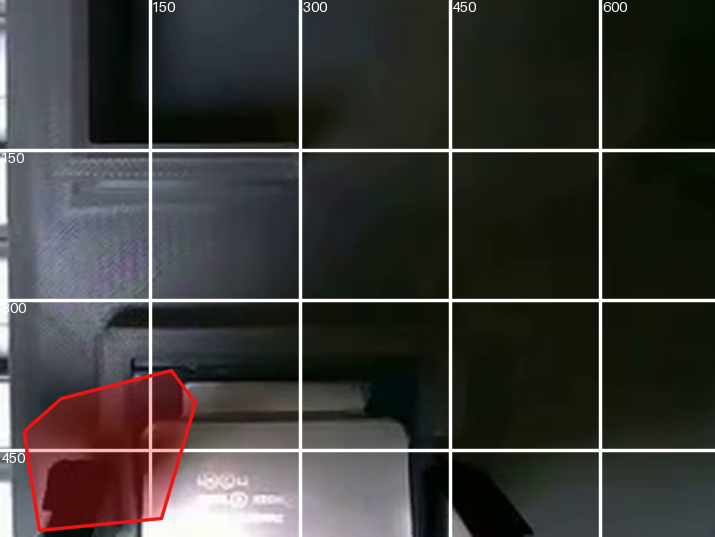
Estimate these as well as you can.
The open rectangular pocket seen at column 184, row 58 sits 16.0cm from the camera.
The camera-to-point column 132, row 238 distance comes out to 16.2cm.
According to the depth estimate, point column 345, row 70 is 16.4cm from the camera.
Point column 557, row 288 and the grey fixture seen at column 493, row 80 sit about 3.7cm from each other.
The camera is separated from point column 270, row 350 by 15.7cm.
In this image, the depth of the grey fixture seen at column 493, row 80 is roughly 16.7cm.
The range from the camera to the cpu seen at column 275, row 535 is 15.5cm.
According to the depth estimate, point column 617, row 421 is 17.6cm from the camera.
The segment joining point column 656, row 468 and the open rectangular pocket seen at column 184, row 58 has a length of 10.6cm.
